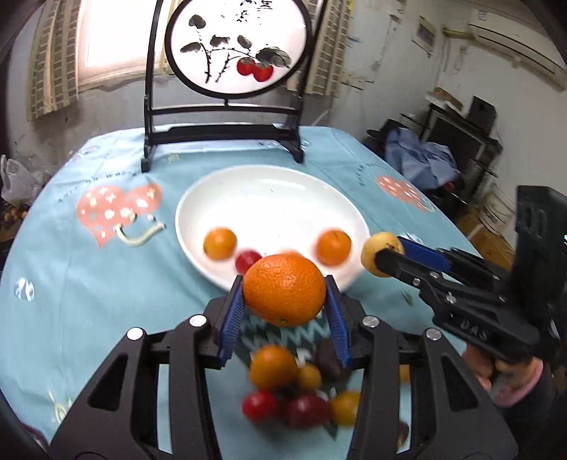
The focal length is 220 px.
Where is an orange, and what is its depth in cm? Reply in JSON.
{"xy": [282, 286], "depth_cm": 9.6}
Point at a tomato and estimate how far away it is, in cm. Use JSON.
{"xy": [260, 404], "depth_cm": 12.2}
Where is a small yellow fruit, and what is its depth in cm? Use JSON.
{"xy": [382, 240], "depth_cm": 16.1}
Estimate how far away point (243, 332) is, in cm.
18.7
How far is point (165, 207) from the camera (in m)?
0.287
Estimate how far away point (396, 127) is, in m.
1.043
